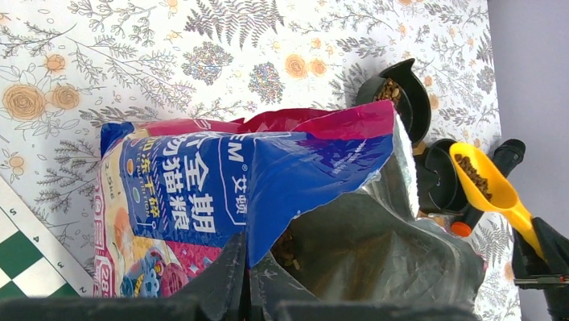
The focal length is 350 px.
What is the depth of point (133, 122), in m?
0.416
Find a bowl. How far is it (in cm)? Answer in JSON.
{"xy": [412, 108], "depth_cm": 57.5}
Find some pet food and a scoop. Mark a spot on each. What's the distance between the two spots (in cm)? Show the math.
Pet food: pixel (479, 181), depth: about 51.2 cm
Scoop: pixel (505, 203), depth: about 49.6 cm
Difference in the image plane: about 4.3 cm
Depth difference = 51.2 - 49.6 = 1.6 cm
Straight-line distance = sqrt(difference in the image plane^2 + depth difference^2) = sqrt(4.3^2 + 1.6^2) = 4.6 cm
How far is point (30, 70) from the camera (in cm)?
37.6
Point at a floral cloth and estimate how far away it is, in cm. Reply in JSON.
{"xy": [35, 68], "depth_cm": 37.8}
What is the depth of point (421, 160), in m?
0.563
